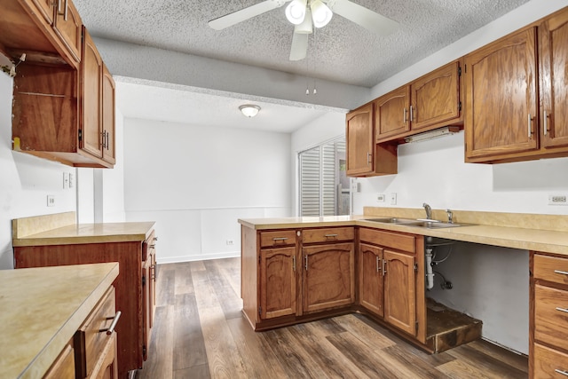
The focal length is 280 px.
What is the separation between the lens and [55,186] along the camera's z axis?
2061 mm

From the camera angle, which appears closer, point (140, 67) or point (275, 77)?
point (140, 67)

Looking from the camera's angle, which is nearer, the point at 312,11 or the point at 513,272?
the point at 312,11

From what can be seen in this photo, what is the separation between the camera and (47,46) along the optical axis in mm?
1346

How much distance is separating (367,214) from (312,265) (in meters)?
1.19

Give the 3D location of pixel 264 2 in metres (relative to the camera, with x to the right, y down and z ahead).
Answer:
(-0.10, -1.02, 1.52)

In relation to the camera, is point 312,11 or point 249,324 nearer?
point 312,11

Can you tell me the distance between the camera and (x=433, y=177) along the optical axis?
8.53ft

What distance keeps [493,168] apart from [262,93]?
210 cm

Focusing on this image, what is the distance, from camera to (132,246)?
68.7 inches

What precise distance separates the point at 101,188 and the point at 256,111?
2.19 metres

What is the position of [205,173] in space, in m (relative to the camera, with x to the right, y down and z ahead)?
(-1.43, -0.29, 5.11)

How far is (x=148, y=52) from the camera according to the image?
2.42 m

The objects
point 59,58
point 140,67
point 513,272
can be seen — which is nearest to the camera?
point 59,58

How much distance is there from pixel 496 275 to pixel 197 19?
116 inches

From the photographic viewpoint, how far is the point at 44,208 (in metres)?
1.90

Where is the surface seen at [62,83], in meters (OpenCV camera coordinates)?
(-1.25, -0.60, 1.59)

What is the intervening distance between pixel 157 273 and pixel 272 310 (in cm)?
245

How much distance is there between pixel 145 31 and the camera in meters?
2.20

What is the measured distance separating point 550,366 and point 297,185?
4.46m

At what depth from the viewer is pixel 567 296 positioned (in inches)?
49.5

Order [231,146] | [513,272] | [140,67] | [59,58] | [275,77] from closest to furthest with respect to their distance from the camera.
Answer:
[59,58] → [513,272] → [140,67] → [275,77] → [231,146]

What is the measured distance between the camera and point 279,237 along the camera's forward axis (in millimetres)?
2408
